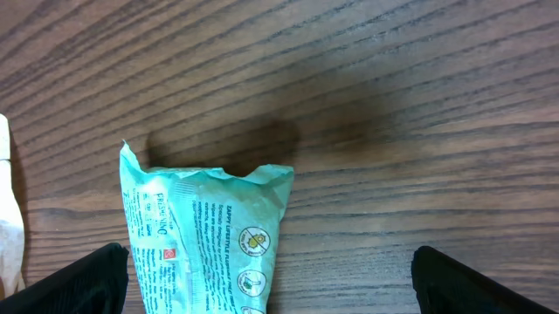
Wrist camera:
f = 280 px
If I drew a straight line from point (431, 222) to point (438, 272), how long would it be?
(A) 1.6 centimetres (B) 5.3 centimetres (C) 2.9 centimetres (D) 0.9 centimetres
(B)

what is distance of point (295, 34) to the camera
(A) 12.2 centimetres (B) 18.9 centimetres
(A)

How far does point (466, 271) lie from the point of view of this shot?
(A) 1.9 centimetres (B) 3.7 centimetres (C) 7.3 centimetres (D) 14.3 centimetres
(C)

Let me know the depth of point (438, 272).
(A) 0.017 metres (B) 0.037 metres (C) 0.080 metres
(C)

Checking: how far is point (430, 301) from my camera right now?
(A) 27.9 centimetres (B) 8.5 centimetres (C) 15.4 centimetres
(B)

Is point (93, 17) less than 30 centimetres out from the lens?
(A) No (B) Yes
(B)

